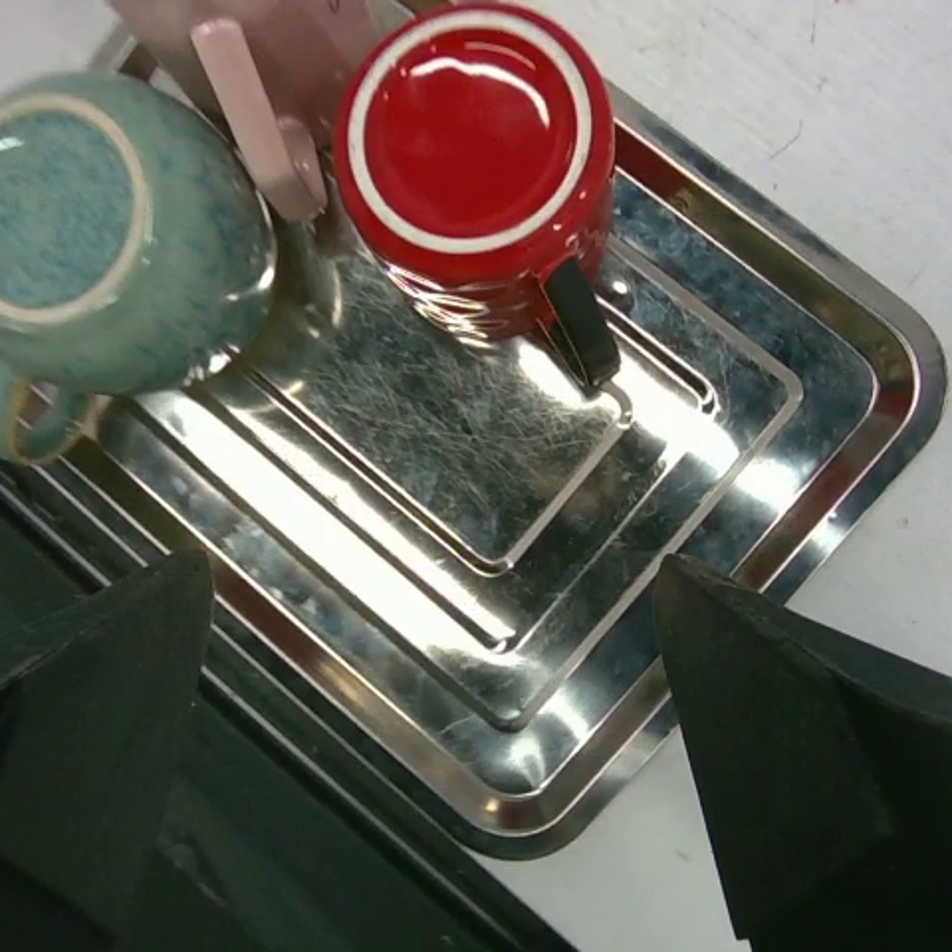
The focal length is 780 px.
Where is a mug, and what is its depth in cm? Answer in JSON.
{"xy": [106, 238], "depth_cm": 23.8}
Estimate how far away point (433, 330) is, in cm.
30.8
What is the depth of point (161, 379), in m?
0.27
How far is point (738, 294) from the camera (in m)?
0.29
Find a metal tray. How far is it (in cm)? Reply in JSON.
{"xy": [441, 526], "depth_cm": 30.8}
